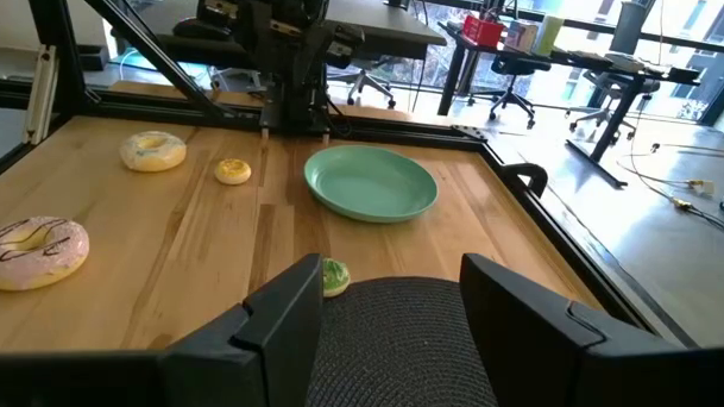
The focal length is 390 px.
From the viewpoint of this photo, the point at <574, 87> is 3.70m away.
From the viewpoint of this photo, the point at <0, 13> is 2.84m away.
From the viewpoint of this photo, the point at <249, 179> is 0.56m away.
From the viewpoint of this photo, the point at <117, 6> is 0.58m away.
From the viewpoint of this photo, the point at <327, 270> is 0.41m away.
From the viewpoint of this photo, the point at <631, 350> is 0.06m away.
